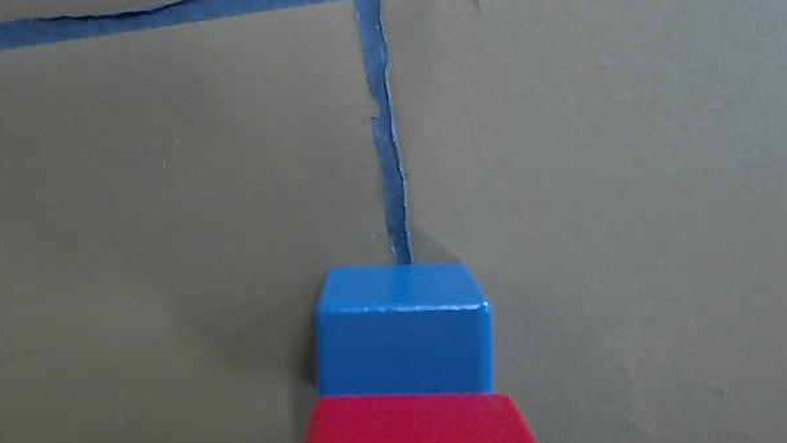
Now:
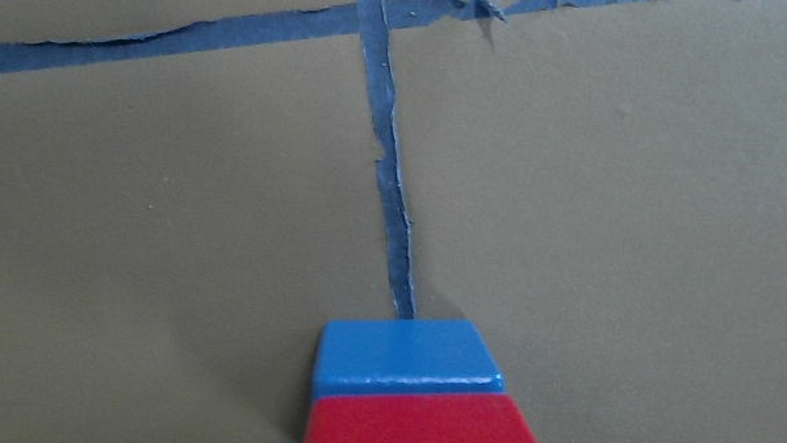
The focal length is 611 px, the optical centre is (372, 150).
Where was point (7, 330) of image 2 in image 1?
[36, 284]
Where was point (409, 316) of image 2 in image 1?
[407, 261]
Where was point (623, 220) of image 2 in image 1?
[606, 167]
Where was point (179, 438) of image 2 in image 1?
[197, 380]
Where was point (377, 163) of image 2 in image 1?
[373, 120]
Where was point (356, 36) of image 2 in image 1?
[350, 1]
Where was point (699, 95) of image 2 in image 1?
[676, 47]
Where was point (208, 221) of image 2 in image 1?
[217, 178]
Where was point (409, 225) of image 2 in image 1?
[404, 177]
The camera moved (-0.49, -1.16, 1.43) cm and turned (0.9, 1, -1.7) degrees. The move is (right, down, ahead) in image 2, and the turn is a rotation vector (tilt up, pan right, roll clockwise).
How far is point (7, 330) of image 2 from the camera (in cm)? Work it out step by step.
In image 1: (36, 284)
Lens distortion: small
Corrected for the turn = (36, 284) rotated by (-0.9, -1, 1.7) degrees = (17, 285)
Parallax in y = 285 - 330 = -45 px
Pixels from centre = 285 - 150 = 135 px
Depth = (focal length × move down - pixels from centre × move ahead) / parallax = (611 × (-1.16) - 135 × 1.43) / (-45) = (-708.76 - 193.05) / (-45) = -901.81 / (-45) = 20.0 cm
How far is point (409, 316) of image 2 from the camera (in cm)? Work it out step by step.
In image 1: (407, 261)
Lens distortion: small
Corrected for the turn = (407, 261) rotated by (-0.9, -1, 1.7) degrees = (393, 272)
Parallax in y = 272 - 316 = -44 px
Pixels from centre = 272 - 150 = 122 px
Depth = (focal length × move down - pixels from centre × move ahead) / parallax = (611 × (-1.16) - 122 × 1.43) / (-44) = (-708.76 - 174.46) / (-44) = -883.22 / (-44) = 20.1 cm
